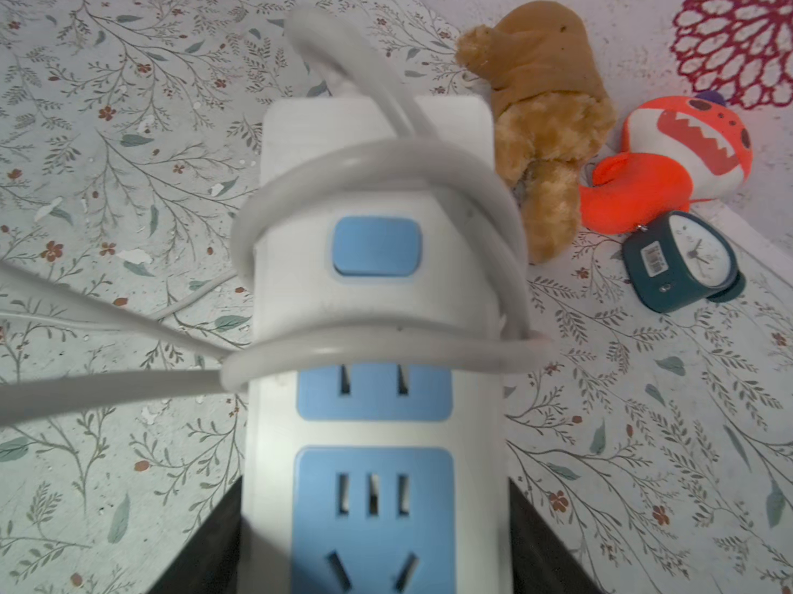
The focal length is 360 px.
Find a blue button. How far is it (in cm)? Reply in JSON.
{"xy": [376, 244], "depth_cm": 7.9}
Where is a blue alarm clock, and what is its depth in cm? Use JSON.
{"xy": [678, 257], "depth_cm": 35.3}
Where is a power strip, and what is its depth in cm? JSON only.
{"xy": [376, 489], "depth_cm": 7.2}
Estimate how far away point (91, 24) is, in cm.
45.5
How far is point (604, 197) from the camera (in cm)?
39.9
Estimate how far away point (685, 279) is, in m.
0.350
